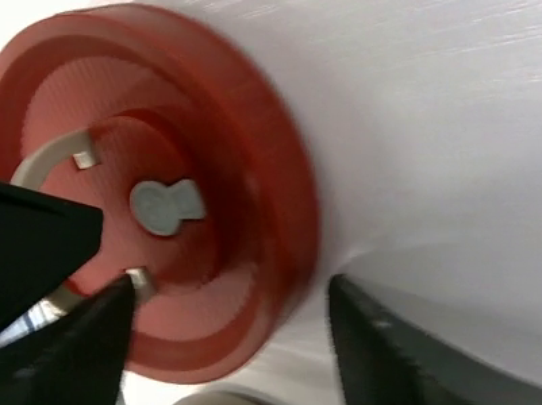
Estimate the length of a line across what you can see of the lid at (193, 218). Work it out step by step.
True size ~ 10.0 cm
Endpoints: (46, 19), (274, 328)
Apparent size = sqrt((274 - 46)**2 + (328 - 19)**2) = 384 px
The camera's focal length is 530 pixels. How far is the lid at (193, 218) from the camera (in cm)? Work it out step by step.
Depth = focal length * true size / apparent size = 530 * 10.0 / 384 = 13.8 cm
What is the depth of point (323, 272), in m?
0.15
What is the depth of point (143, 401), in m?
0.27
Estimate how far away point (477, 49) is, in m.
0.10
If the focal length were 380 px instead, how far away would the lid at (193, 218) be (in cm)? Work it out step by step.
Depth = focal length * true size / apparent size = 380 * 10.0 / 384 = 9.9 cm
